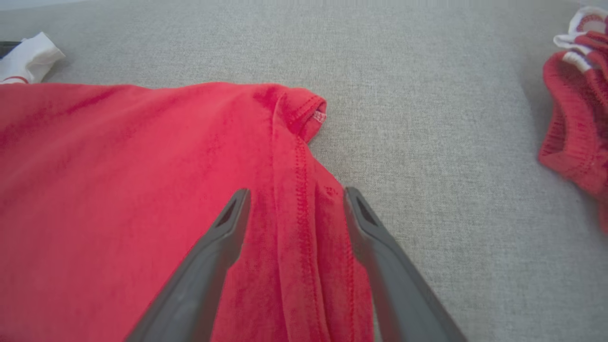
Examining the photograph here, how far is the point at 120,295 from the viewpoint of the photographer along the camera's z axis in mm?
117

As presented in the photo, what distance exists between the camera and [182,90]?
15.6 cm

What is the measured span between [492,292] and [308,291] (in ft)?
0.312

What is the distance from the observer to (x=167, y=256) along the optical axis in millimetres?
123

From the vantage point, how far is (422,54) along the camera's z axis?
18.1 centimetres

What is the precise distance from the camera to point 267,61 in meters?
0.182

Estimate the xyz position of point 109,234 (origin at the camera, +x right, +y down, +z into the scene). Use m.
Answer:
(-0.108, 0.025, 0.128)

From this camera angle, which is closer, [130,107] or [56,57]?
[130,107]

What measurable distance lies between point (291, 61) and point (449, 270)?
0.176 meters

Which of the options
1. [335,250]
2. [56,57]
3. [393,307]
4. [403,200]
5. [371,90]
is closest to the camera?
[393,307]

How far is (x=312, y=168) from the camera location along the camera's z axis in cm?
11.7

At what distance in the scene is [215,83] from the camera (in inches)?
6.18

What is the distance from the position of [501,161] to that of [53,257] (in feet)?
0.879

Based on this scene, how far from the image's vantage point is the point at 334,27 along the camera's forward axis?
0.659 feet

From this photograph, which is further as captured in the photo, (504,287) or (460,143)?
(460,143)

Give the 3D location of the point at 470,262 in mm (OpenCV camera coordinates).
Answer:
(88, 39, 120)

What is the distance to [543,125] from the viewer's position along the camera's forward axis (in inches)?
5.99

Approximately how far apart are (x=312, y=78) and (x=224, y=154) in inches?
3.47

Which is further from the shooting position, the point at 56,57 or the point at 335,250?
the point at 56,57

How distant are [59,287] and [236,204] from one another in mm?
115

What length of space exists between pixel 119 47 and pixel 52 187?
5.32 inches

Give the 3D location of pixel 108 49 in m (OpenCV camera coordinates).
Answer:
(-0.169, -0.121, 0.196)

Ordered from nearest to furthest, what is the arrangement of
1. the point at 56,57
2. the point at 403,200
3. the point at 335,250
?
1. the point at 335,250
2. the point at 403,200
3. the point at 56,57
